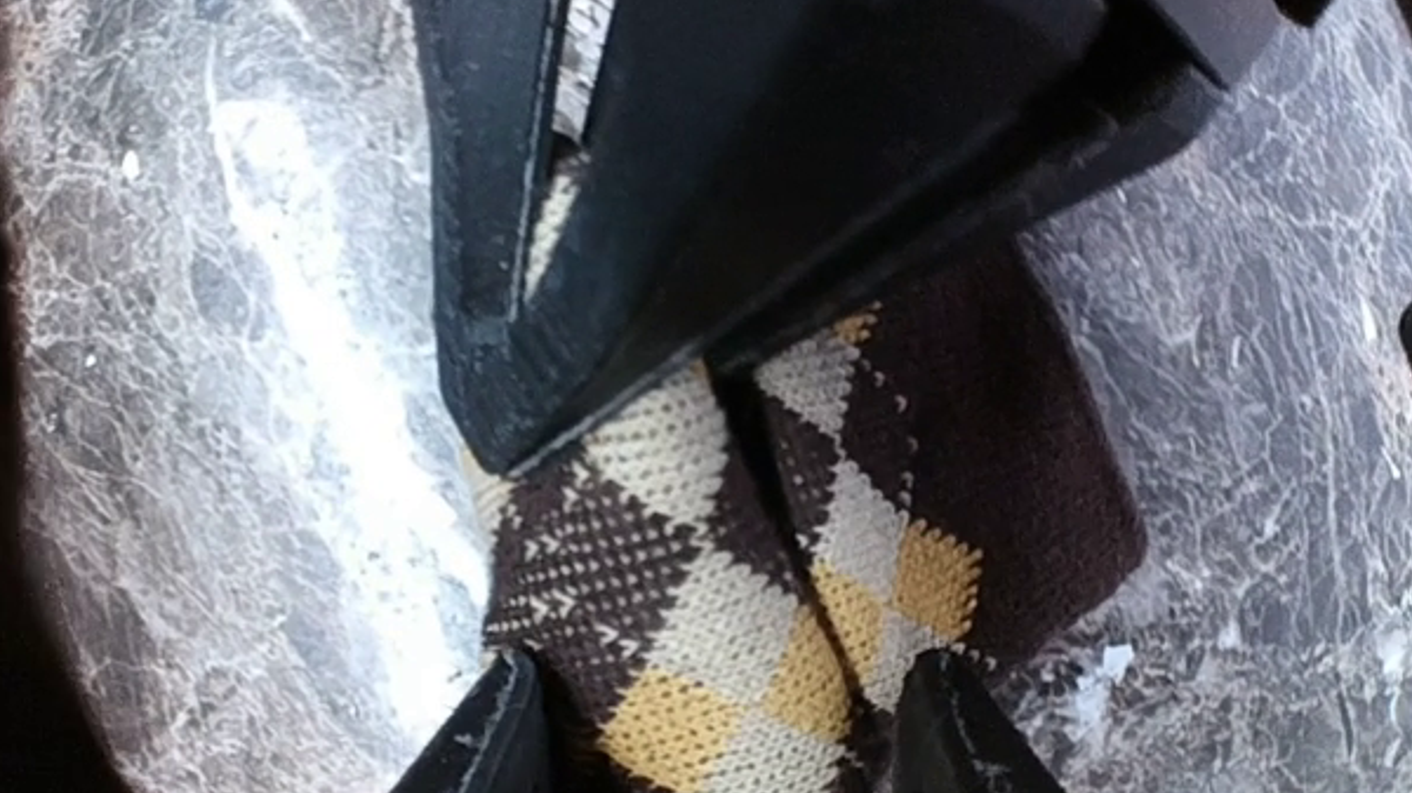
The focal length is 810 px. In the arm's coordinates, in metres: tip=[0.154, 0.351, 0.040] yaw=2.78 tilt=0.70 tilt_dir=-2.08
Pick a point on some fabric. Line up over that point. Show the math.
Fabric: at (728, 580)
Going straight down, the gripper lands at: (728, 694)
Offset right in the image: about 0.000 m
Offset up in the image: about 0.012 m
Image right, in the arm's axes = (cos(yaw), sin(yaw)) = (cos(2.78), sin(2.78)) = (-0.935, 0.354)
Image up, in the arm's axes = (-sin(yaw), cos(yaw)) = (-0.354, -0.935)
Move = offset right * image right + offset up * image up = 0.000 * (-0.935, 0.354) + 0.012 * (-0.354, -0.935) = (-0.004, -0.011) m
Goal = tip + move = (0.154, 0.351) + (-0.004, -0.011) = (0.150, 0.340) m
Distance to move = sqrt((-0.004)^2 + (-0.011)^2) = 0.012 m
Lined up before the move (within 0.02 m)? 0.012 < 0.02, so yes
